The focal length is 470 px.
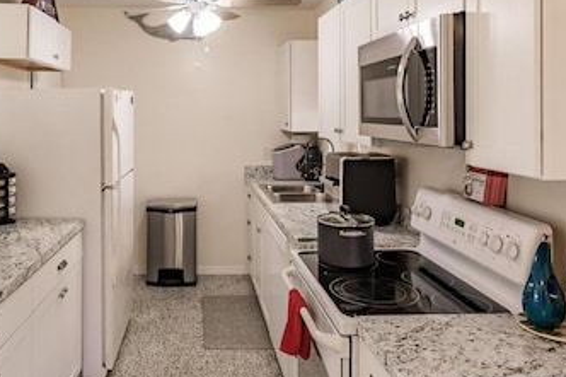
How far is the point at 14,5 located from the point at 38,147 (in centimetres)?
83

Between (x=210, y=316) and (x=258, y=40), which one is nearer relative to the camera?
(x=210, y=316)

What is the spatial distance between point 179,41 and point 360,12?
2.26m

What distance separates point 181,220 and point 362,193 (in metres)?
1.93

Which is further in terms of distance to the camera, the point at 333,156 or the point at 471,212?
the point at 333,156

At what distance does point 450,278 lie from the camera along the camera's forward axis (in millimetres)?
1915

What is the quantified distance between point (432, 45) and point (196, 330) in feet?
8.47

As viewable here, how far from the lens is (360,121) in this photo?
2261mm

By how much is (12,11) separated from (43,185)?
1.02 metres

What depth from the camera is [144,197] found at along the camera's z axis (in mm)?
4325

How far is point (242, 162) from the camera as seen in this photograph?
14.5ft

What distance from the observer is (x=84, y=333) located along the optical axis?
272 cm

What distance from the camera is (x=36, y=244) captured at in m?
2.11

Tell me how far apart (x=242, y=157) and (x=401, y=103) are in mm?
2902

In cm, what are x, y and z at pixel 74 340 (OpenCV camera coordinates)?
(-113, 80, 256)

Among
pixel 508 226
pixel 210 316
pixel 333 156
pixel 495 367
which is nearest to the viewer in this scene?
pixel 495 367

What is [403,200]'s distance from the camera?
2.80 meters

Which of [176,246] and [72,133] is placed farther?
[176,246]

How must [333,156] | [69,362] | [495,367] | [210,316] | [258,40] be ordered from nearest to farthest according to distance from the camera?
[495,367] < [69,362] < [333,156] < [210,316] < [258,40]

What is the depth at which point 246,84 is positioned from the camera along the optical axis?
4.31 m

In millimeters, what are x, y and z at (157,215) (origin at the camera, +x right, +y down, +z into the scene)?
(-1099, 223, 4065)

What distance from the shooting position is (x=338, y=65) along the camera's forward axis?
8.93ft

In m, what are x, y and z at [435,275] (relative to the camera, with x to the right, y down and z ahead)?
(0.56, 0.31, 1.96)
